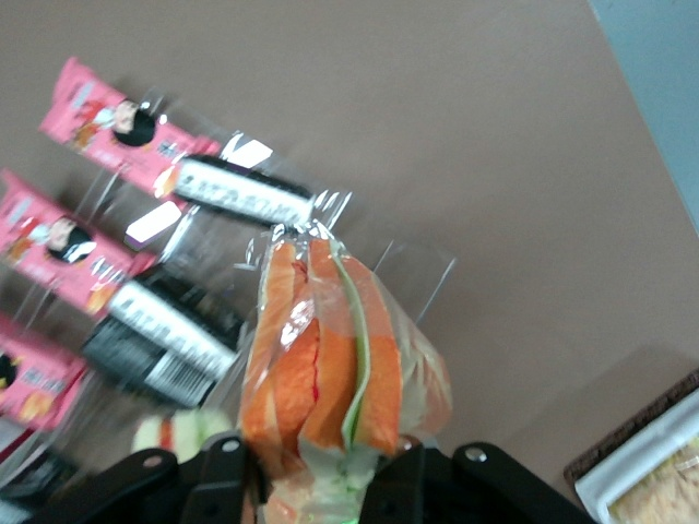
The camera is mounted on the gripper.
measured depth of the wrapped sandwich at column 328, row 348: 5.3 inches.
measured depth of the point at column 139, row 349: 9.3 inches.
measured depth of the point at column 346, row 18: 14.4 inches.
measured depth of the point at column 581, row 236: 16.4 inches.
